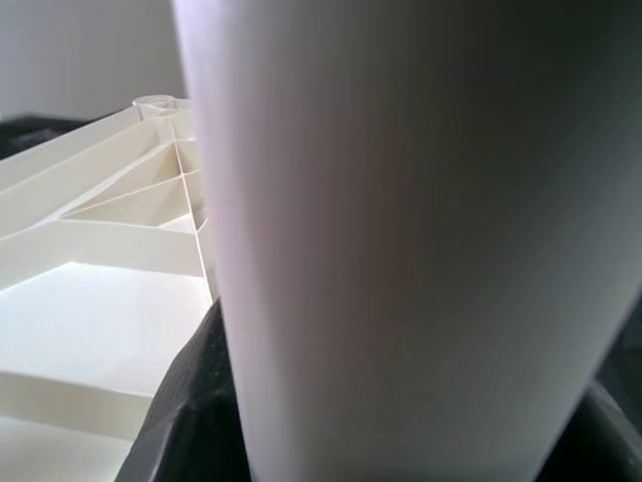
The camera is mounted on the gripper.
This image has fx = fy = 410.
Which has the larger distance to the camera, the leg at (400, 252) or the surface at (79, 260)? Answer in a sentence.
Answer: Of the leg at (400, 252) and the surface at (79, 260), the one farther from the camera is the surface at (79, 260).
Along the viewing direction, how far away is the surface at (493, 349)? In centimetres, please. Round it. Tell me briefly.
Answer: The depth of the surface at (493, 349) is 5 centimetres.
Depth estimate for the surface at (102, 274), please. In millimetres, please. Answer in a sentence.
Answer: From the lens, the surface at (102, 274) is about 254 millimetres away.
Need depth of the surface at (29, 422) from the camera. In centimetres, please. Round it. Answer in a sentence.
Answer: Along the camera's viewing axis, the surface at (29, 422) is 16 centimetres out.
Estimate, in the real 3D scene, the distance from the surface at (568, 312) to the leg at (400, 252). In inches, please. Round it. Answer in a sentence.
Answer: From the surface at (568, 312) to the leg at (400, 252) it is 1 inch.
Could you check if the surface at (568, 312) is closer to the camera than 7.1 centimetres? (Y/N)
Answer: Y
